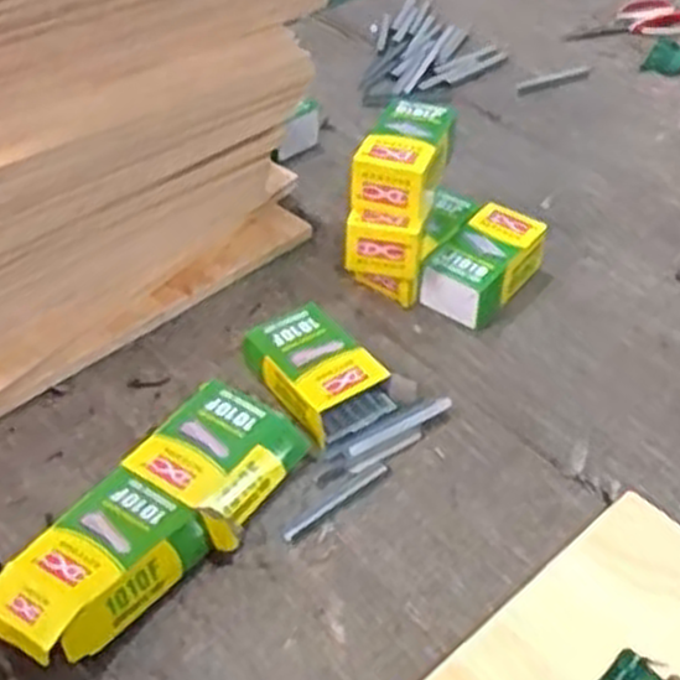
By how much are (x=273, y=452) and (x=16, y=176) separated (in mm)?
285

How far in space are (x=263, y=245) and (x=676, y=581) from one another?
1.559ft

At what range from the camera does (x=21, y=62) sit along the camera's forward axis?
0.695 m

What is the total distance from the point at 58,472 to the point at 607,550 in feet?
1.345

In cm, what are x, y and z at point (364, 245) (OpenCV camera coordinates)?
(2.1, -8.4, 87.3)

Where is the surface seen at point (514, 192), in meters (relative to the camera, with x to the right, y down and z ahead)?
(0.187, -0.160, 1.068)

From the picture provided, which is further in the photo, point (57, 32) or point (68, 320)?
point (68, 320)

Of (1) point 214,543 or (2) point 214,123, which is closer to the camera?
(1) point 214,543

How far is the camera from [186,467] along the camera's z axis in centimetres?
75.0

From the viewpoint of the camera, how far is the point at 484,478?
2.572ft

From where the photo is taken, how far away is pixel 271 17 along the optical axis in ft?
2.714

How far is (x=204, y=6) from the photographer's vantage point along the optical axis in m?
0.778

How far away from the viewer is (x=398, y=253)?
2.868 feet

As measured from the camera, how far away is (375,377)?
0.816m

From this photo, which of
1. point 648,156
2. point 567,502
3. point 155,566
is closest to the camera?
point 155,566

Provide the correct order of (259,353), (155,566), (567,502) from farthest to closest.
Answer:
(259,353) → (567,502) → (155,566)

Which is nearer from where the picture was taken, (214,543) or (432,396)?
(214,543)

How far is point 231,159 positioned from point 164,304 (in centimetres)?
14.7

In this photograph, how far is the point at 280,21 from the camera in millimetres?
834

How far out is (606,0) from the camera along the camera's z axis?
4.659ft

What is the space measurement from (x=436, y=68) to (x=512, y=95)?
10.4 centimetres

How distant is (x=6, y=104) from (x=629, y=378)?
553mm

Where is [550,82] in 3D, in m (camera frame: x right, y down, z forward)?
(0.265, -0.325, 1.239)
